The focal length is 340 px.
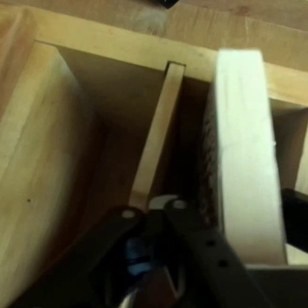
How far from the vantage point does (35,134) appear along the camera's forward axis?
179mm

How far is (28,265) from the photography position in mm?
210

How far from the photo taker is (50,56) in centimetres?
17.5

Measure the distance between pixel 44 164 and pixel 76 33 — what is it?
0.245ft

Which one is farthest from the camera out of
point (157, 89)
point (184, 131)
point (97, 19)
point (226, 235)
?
point (97, 19)

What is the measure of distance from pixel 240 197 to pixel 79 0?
11.92 inches

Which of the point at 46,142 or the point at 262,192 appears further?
the point at 46,142

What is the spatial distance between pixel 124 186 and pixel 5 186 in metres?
0.139

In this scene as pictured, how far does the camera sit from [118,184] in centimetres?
29.6

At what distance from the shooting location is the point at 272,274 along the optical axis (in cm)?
9.2

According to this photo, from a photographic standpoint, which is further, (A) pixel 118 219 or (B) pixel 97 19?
(B) pixel 97 19

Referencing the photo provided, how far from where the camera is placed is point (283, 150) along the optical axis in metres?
0.184

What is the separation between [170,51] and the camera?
17.0 centimetres

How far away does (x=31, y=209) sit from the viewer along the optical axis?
7.72 inches

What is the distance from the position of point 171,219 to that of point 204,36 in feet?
0.841

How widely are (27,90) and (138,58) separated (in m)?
0.056

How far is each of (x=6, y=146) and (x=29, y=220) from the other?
5.4 cm

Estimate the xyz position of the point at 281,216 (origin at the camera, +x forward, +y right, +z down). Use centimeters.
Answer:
(11.7, 4.4, 2.2)

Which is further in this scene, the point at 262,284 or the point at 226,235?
the point at 226,235

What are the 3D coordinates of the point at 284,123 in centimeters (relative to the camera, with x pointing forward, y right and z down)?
(17.9, 6.9, -1.7)

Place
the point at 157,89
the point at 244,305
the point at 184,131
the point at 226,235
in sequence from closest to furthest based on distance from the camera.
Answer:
the point at 244,305 < the point at 226,235 < the point at 157,89 < the point at 184,131

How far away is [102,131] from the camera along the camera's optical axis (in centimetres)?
28.7

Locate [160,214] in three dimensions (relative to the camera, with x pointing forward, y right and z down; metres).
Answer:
(0.127, 0.003, 0.023)
